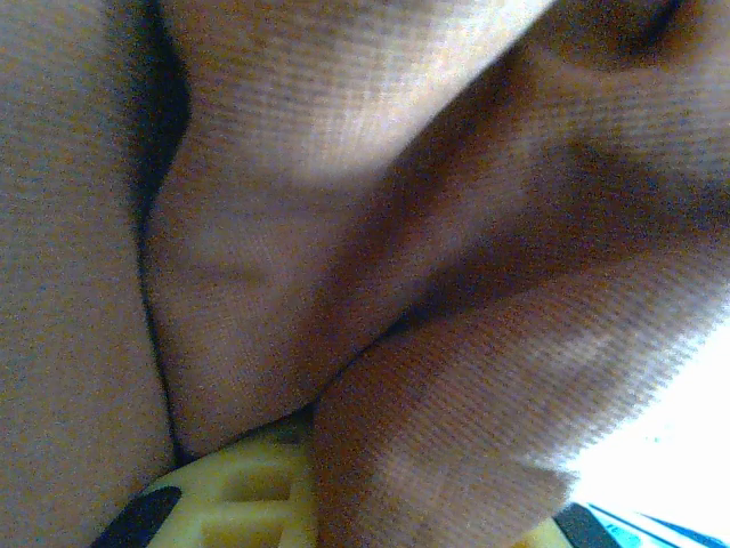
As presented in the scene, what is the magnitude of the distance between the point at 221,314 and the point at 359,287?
2.2cm

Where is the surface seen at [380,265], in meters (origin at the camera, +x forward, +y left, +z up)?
(0.068, -0.003, 0.002)

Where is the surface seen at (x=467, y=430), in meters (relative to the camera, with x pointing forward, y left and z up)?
(0.056, -0.014, -0.019)

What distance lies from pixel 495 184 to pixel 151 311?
56mm

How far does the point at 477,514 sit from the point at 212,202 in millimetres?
55

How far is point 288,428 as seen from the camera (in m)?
0.081

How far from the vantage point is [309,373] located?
0.075 meters

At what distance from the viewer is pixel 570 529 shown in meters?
0.056

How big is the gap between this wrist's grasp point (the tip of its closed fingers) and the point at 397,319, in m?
0.038

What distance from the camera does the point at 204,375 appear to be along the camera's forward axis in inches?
2.96

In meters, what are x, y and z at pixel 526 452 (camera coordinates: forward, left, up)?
(0.055, -0.021, -0.022)

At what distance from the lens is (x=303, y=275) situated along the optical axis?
70mm

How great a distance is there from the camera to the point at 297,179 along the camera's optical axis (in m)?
0.062

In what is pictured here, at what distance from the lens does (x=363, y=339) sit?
0.070m

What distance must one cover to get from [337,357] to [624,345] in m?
0.040

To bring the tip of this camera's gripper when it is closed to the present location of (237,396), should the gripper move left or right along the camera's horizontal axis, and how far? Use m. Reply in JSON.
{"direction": "left", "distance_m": 0.022}

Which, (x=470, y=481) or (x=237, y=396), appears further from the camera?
(x=237, y=396)

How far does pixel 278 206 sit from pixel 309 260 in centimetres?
1.0

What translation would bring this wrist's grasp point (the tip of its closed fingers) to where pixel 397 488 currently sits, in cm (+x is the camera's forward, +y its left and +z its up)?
(-3.6, -0.4, 0.7)

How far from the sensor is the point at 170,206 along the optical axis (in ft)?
0.214

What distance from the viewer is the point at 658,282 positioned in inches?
2.09
